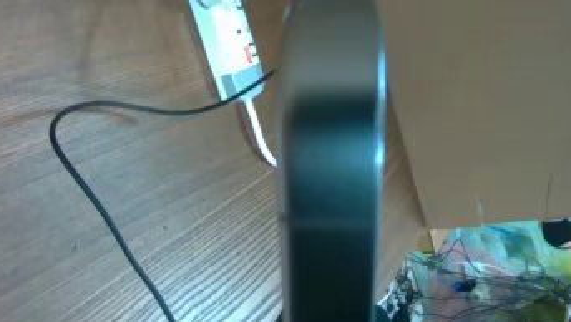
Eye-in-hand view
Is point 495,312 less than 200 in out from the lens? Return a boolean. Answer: True
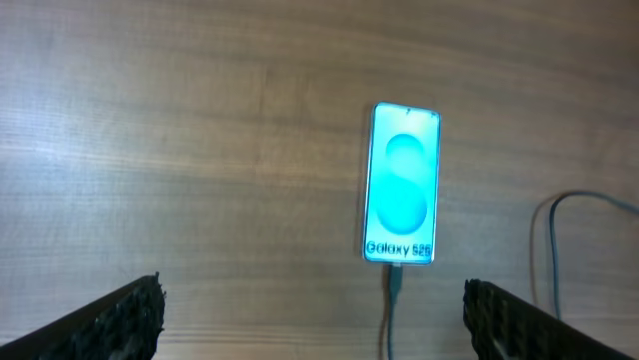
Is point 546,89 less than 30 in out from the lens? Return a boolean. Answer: True
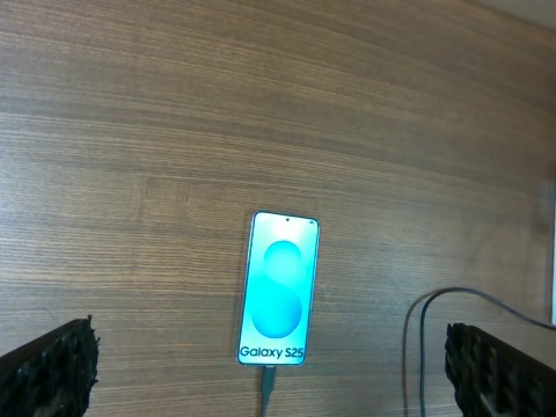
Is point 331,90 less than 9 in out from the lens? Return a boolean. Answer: False
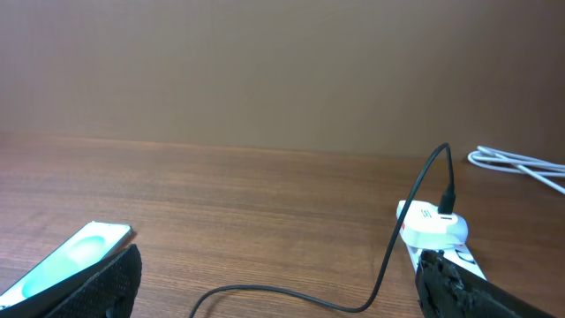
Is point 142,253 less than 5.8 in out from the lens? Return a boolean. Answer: False
